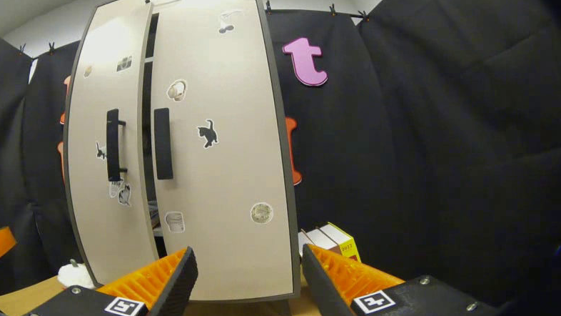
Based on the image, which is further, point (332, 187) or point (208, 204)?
point (332, 187)

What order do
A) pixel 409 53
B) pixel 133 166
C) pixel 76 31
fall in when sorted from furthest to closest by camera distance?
pixel 76 31
pixel 409 53
pixel 133 166

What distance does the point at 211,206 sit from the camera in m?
0.43

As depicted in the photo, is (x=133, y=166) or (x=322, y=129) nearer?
(x=133, y=166)

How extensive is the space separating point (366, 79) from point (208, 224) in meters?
0.99

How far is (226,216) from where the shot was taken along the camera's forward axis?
1.416ft

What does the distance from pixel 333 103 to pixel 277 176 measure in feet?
2.17

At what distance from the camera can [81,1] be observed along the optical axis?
1.06 m

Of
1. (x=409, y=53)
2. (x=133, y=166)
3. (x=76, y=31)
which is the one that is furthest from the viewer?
(x=76, y=31)

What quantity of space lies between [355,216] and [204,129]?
2.567ft

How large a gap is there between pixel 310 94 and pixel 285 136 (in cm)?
58.9

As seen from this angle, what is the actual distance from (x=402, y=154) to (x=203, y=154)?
2.826 ft

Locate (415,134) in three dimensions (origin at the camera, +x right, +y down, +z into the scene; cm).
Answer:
(58.6, -9.8, 85.7)

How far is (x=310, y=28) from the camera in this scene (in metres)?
1.02

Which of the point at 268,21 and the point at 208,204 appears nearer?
the point at 208,204

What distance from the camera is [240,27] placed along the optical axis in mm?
465

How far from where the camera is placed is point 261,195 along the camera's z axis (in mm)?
447

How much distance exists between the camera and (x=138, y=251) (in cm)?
38.3

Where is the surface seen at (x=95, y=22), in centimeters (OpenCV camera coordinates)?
(-54.4, -46.3, 39.9)

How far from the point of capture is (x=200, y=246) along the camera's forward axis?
0.42 metres

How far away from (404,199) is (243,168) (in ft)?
2.66

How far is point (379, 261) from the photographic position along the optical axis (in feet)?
3.02

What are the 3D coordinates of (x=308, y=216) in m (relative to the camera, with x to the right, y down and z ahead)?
(0.123, 0.276, 0.930)
